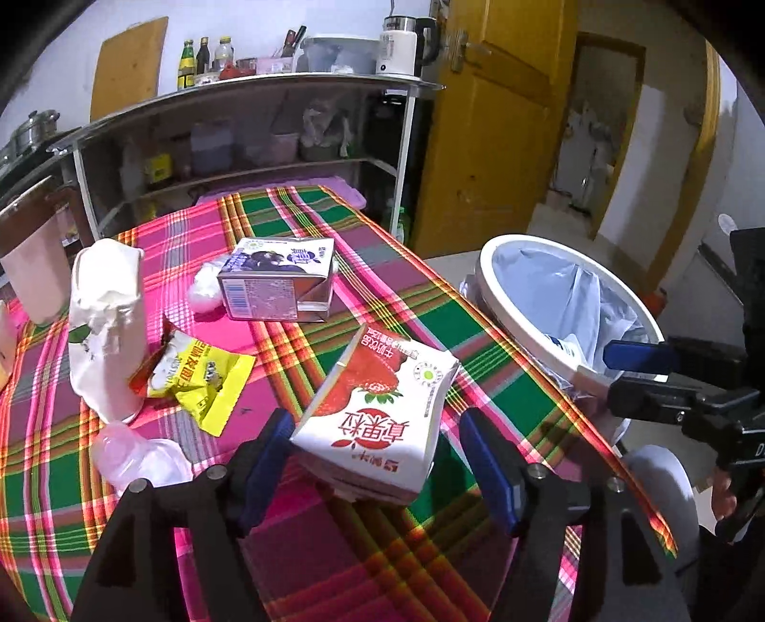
(1) If the camera's axes are x right, y up, z backward, what are the coordinates of the yellow wrapper relative to the camera, in millimetres?
Solution: (-87, -22, -128)
